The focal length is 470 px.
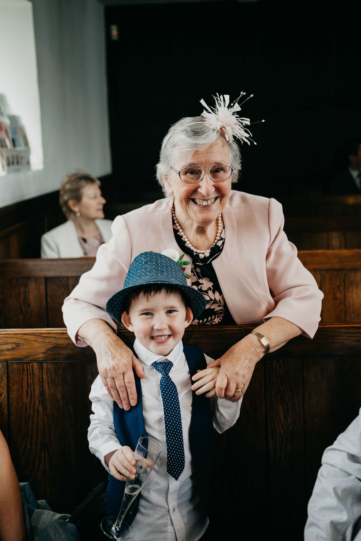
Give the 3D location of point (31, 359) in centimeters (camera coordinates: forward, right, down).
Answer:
(153, -48, 29)

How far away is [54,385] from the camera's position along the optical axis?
1.53m

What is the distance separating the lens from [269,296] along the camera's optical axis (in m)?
1.61

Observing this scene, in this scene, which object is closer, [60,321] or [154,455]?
[154,455]

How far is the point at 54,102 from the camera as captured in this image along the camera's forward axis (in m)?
4.43

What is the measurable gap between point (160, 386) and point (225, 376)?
182 mm

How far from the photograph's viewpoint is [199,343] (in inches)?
59.7

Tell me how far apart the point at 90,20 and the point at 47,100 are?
7.27ft

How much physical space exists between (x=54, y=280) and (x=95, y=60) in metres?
4.54

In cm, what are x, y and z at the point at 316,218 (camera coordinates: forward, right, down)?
(332, 96, -37)

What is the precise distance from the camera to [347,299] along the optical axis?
97.4 inches

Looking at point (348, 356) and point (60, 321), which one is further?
point (60, 321)

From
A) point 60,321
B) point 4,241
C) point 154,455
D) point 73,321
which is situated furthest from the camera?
point 4,241

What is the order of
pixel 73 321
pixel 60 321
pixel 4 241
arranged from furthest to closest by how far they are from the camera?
pixel 4 241
pixel 60 321
pixel 73 321

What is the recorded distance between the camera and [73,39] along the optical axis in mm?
5113

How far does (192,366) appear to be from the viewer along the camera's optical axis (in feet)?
4.59

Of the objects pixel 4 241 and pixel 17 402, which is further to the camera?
pixel 4 241

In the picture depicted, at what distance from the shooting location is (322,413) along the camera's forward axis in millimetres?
1498

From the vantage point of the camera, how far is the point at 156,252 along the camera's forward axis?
1621mm

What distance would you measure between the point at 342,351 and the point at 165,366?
578 mm

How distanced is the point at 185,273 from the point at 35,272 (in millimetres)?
1106

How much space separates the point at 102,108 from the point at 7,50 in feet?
9.69

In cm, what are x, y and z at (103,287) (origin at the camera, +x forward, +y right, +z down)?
(157, -26, 6)
